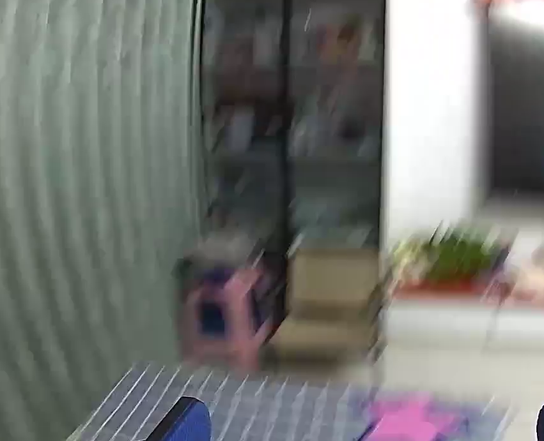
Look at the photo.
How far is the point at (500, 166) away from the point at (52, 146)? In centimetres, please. 177.6 centimetres
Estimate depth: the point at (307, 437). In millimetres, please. 576 millimetres
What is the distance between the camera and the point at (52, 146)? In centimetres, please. 113.7 centimetres
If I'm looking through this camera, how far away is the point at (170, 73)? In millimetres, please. 1653 millimetres
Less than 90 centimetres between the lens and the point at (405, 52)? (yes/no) no
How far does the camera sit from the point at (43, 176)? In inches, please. 44.0 inches
